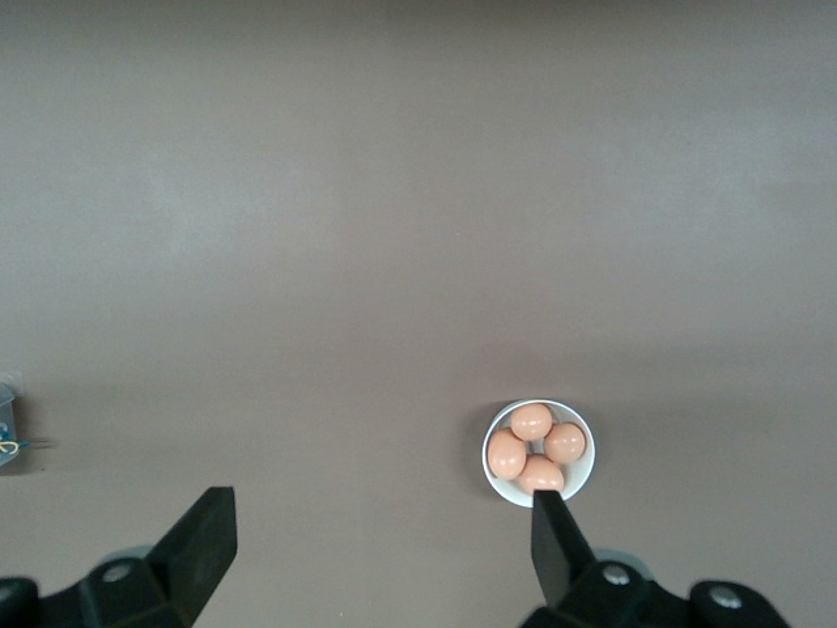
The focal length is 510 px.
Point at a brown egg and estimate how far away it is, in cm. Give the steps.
Pixel: (506, 450)
Endpoints: (490, 439), (521, 470)
Apparent span = √((521 − 490)² + (470 − 439)²) = 44 px
True span ≈ 4.3 cm
Distance from the camera = focal length × true span / apparent span = 510 × 4.3 / 44 = 49.8 cm
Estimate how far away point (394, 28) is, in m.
0.518
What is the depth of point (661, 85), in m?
0.525
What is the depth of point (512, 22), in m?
0.517
